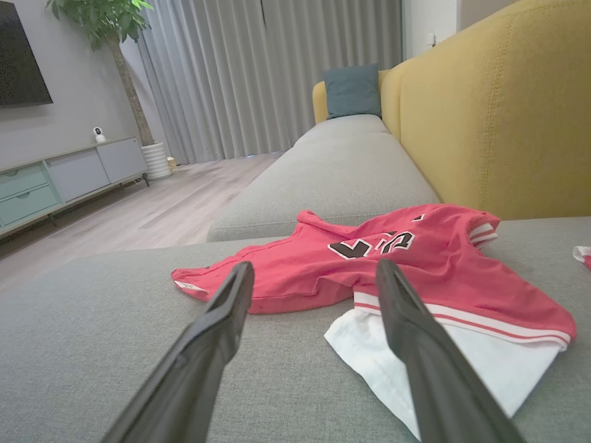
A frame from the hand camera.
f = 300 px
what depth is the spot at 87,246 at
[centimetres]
180.8 cm.
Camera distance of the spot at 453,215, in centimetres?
28.3 cm.
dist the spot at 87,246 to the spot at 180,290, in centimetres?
179.2 cm.
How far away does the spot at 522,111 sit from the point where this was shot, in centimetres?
46.1 cm.
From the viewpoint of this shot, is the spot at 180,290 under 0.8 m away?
Yep.
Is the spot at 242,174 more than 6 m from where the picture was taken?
Nope.
